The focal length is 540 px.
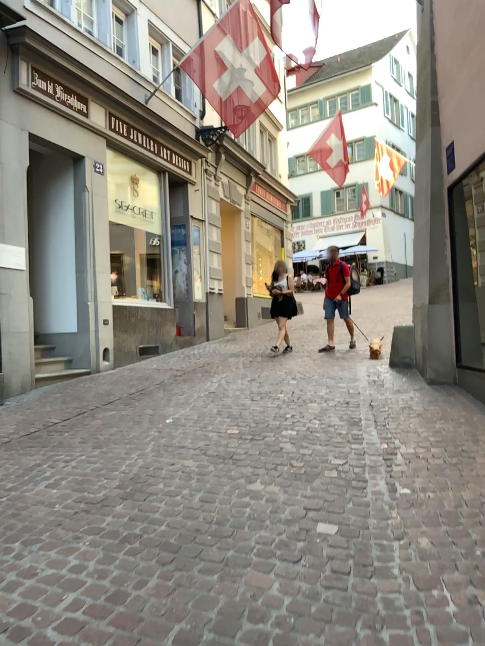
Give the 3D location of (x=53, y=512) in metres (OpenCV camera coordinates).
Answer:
(-0.99, 1.03, 2.85)

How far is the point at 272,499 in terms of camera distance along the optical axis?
297cm

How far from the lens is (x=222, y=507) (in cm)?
288

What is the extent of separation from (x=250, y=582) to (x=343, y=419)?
2400mm

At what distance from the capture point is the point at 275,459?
141 inches

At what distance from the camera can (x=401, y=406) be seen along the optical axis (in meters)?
4.71

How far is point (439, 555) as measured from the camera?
2.36m

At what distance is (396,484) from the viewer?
3.11 m

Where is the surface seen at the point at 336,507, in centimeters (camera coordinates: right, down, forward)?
(50, 101, 287)

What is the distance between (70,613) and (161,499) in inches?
40.0

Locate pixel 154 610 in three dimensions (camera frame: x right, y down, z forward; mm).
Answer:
(-323, 1090, 2002)

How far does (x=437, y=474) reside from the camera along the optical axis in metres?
3.22

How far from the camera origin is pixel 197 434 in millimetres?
4133

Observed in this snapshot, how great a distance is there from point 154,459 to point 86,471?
44 centimetres

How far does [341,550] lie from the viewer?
7.97ft
